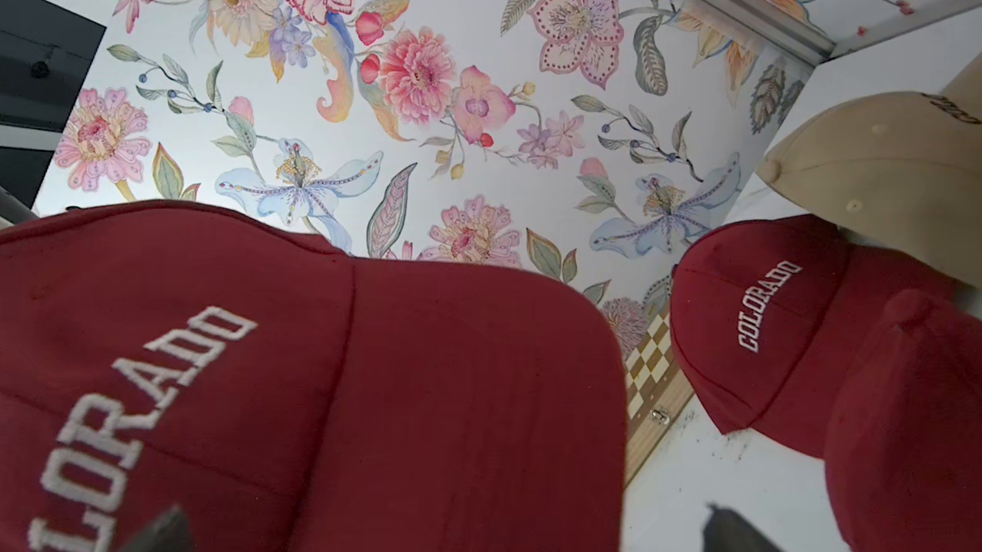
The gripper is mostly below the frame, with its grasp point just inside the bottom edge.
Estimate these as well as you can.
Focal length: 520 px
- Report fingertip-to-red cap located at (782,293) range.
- 0.419 m
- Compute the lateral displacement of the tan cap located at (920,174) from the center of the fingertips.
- right 0.299 m
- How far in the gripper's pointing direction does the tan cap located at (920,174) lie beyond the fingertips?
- 0.251 m
